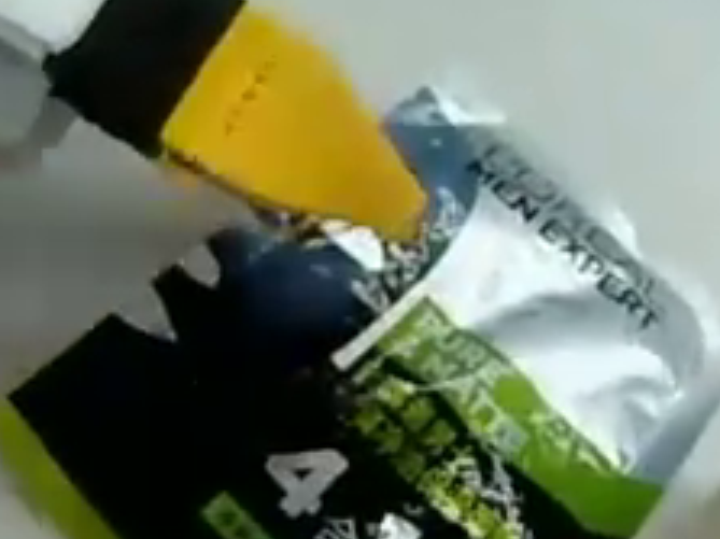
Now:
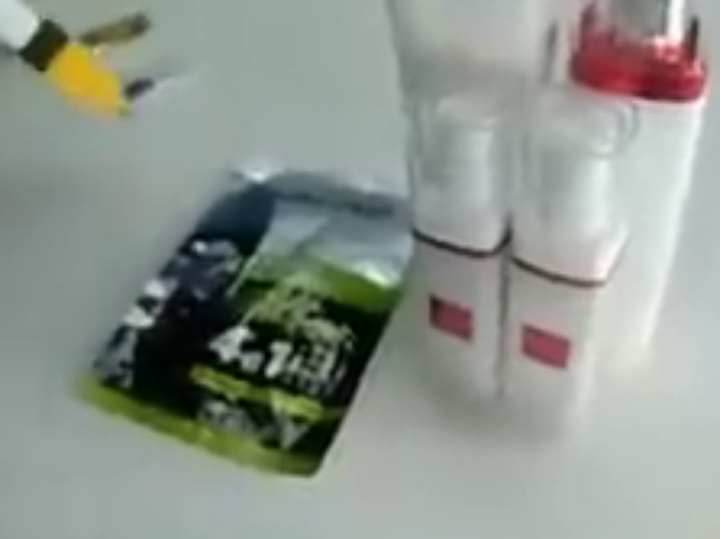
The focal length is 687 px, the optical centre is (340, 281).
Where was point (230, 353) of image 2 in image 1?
[301, 501]
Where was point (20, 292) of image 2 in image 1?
out of view
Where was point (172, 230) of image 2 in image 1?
hidden
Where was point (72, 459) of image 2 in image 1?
out of view
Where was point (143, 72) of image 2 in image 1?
out of view
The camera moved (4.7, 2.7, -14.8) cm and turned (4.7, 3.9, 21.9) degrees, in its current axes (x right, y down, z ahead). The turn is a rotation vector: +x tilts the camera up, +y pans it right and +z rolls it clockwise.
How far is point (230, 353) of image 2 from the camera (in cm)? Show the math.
Match in image 1: (301, 501)
Lens distortion: too large to triangulate
Depth by eye ≈ 27.7 cm
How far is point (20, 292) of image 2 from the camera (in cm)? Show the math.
Match in image 1: out of view, so can't triangulate
Depth by eye ≈ 32.9 cm
